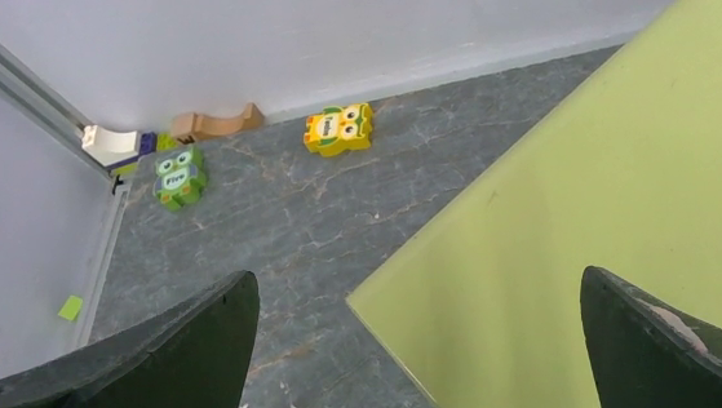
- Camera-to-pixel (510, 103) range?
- 21.6 inches
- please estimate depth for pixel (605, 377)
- 4.8 inches
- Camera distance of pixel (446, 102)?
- 22.9 inches
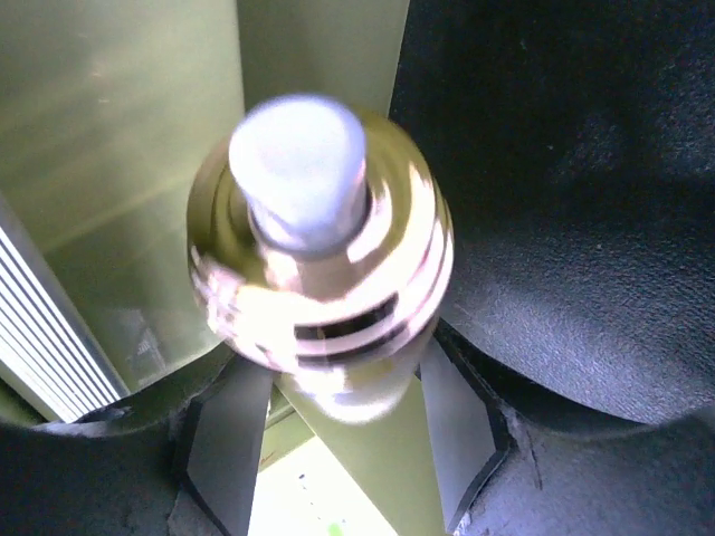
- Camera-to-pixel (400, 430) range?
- 8.1 inches
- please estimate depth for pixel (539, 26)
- 4.1 inches
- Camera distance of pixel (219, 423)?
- 3.4 inches
